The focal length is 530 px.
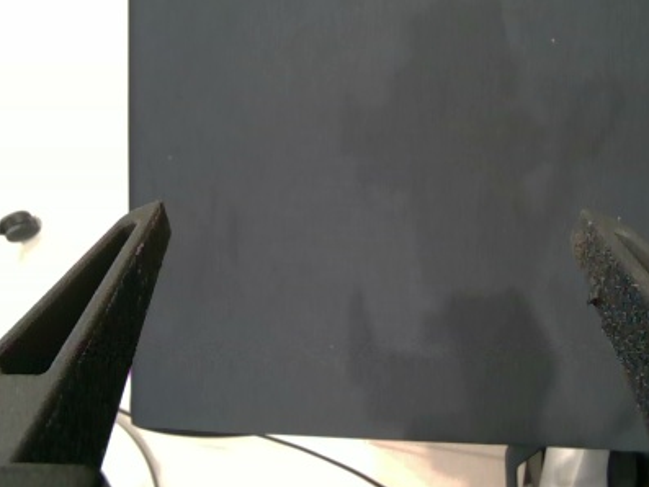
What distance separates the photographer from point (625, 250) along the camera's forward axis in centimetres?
10.9

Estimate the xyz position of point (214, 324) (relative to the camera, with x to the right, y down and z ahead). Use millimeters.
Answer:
(-80, 59, 390)

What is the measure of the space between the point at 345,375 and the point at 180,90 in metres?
0.245

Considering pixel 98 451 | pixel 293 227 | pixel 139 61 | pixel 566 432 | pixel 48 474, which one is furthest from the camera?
pixel 139 61

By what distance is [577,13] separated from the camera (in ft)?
1.089

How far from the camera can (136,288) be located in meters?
0.106

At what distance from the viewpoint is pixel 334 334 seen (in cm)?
36.6

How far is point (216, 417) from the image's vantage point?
15.21 inches

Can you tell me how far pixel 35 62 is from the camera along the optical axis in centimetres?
137.7

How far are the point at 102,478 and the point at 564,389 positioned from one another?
1.040 ft

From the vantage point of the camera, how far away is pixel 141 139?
1.354 ft

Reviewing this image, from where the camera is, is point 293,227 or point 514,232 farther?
point 293,227

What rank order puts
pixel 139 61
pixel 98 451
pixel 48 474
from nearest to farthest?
pixel 48 474 < pixel 98 451 < pixel 139 61

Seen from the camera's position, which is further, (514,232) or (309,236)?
(309,236)

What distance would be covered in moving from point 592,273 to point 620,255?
1.2 cm

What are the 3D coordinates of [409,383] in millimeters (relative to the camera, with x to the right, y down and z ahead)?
(56, 92, 351)

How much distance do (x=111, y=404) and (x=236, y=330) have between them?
0.296 m

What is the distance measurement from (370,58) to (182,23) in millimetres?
153

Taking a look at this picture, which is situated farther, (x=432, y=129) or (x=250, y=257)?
(x=250, y=257)

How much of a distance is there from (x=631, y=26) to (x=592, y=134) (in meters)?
0.071

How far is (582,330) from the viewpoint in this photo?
324mm

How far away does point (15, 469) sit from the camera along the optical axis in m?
0.067

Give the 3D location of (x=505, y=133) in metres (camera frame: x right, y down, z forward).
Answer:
(0.117, -0.071, 0.341)
